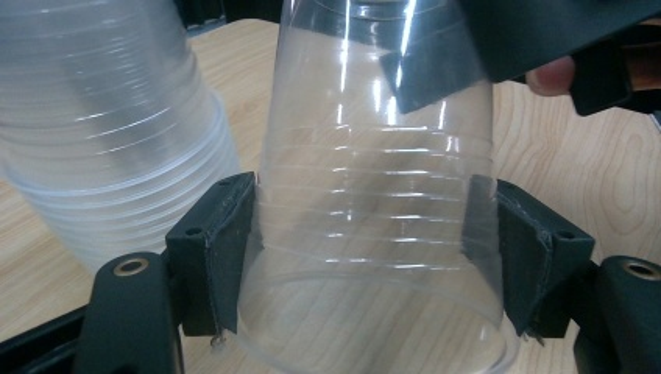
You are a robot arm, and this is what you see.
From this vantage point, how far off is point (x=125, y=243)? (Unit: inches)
4.4in
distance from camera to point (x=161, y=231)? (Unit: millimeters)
113mm
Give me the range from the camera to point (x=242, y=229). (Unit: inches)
3.5in
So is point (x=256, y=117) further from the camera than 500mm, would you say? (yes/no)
no
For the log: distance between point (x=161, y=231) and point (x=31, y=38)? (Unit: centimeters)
6.2cm
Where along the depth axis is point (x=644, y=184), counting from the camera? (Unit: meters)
0.225m
